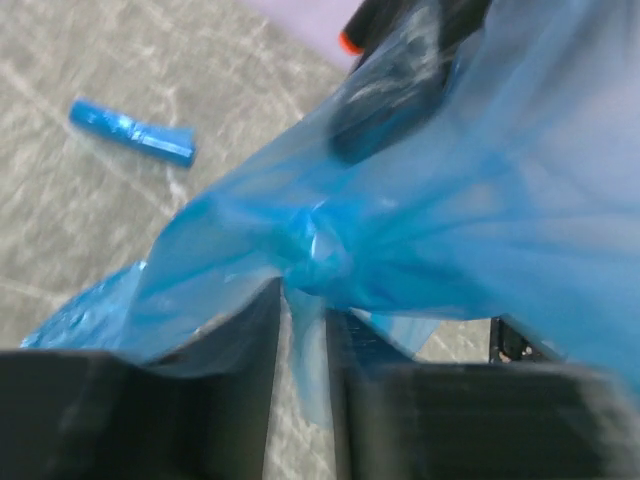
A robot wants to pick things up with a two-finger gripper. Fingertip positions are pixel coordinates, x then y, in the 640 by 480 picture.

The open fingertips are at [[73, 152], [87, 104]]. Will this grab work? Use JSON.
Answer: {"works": false, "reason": "off_balance"}

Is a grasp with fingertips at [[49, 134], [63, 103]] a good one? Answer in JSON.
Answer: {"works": false, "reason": "misses"}

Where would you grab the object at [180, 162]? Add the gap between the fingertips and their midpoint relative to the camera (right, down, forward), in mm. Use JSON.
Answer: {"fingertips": [[120, 161], [129, 114]], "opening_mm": 65, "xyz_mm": [-204, -111, 409]}

